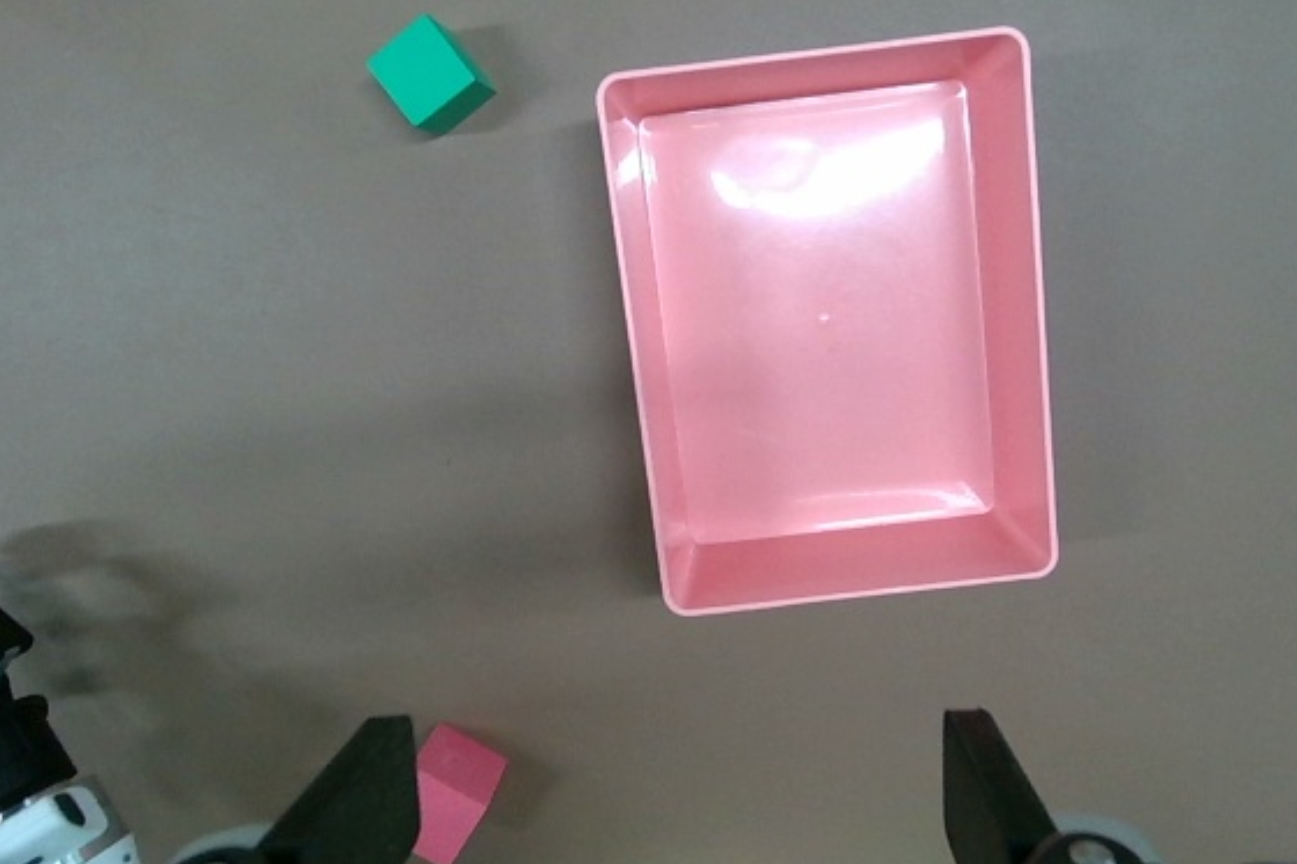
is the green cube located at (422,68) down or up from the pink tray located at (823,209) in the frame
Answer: up
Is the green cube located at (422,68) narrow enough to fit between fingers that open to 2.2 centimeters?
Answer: no
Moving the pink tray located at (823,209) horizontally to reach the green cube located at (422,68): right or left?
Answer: left
